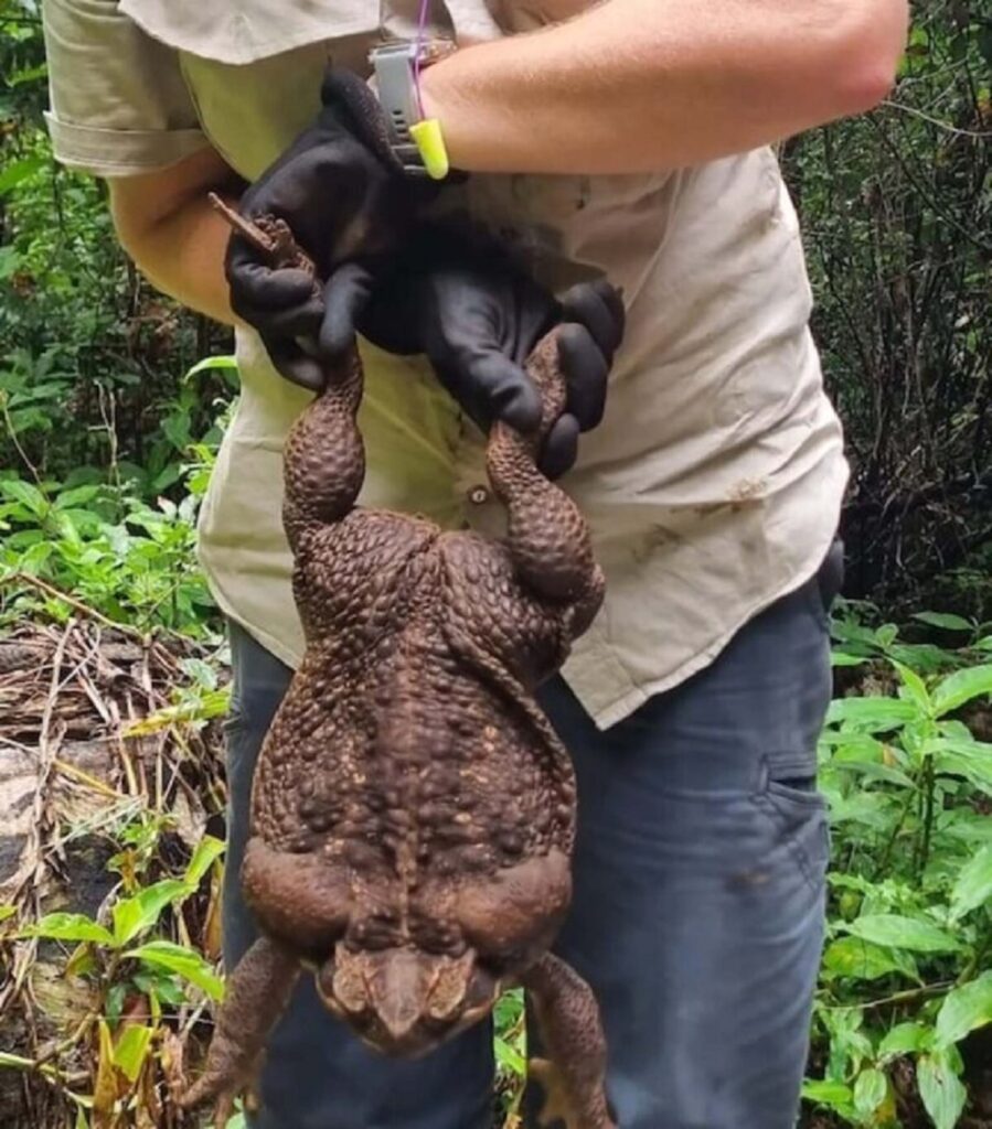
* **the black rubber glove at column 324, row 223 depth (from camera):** 147.2 centimeters.
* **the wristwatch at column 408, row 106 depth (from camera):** 145.5 centimeters.
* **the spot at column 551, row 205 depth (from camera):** 155.0 centimeters.
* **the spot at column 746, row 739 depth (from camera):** 164.7 centimeters.
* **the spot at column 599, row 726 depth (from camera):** 164.8 centimeters.
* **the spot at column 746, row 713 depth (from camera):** 164.6 centimeters.
